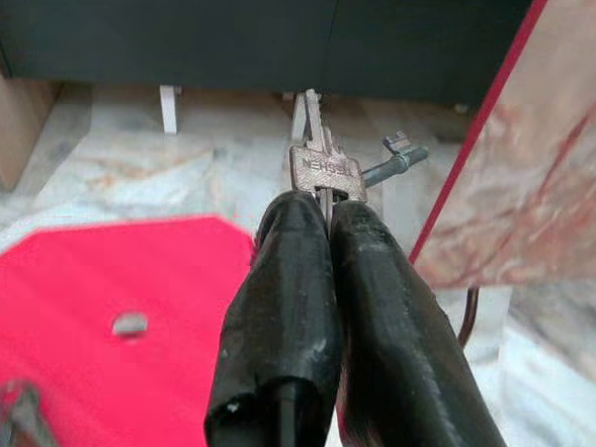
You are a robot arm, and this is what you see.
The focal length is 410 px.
As the crow flies, point x=563, y=41 to the silver key at x=320, y=161 is 43.3 cm.
Taking depth into account, point x=59, y=22 and point x=552, y=296 are 134.2 cm apart.
Looking at point x=165, y=226 and the silver key at x=320, y=161, the one further back is point x=165, y=226.
The actual distance between point x=135, y=400 and point x=165, y=226 is close to 18.9 cm.
